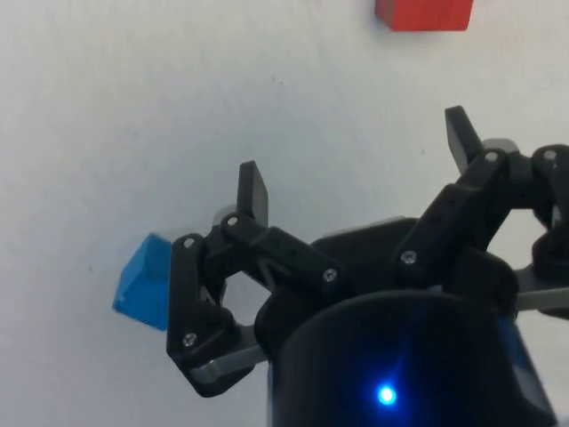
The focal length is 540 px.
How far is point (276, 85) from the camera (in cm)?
39.9
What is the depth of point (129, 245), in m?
0.467
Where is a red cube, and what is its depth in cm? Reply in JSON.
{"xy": [404, 15], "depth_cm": 33.1}
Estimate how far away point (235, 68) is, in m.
0.390
